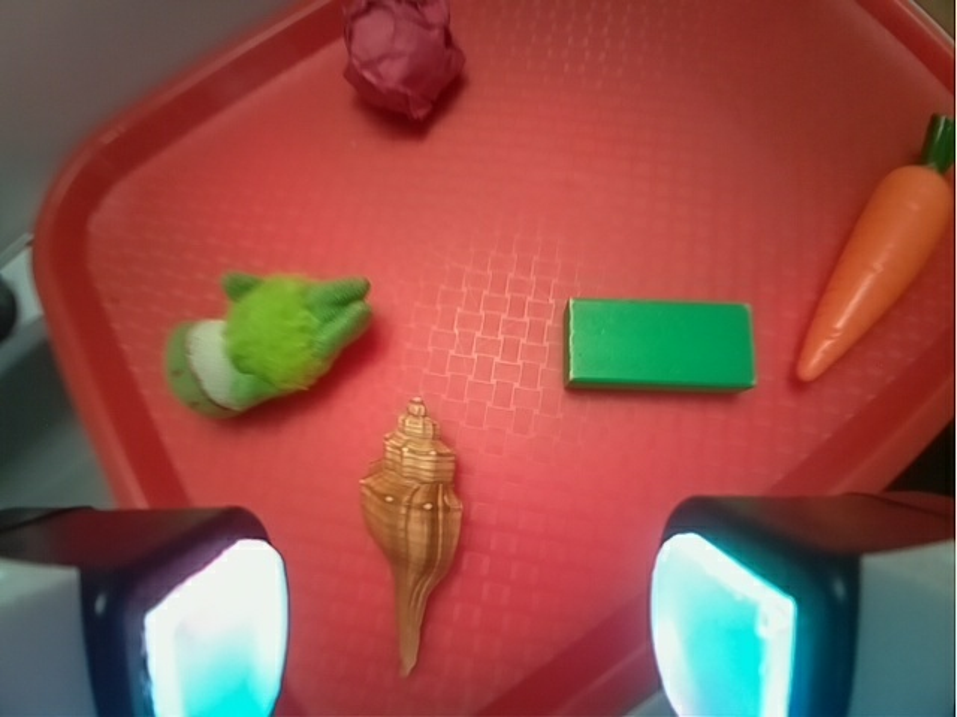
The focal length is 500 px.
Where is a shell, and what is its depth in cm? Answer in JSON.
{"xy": [411, 528], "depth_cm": 14.1}
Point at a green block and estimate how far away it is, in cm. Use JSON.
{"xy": [660, 345], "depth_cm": 16.1}
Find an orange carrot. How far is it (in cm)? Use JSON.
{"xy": [877, 268], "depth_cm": 15.7}
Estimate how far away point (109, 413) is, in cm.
18.2
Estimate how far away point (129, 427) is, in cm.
18.4
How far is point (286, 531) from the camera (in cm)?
17.5
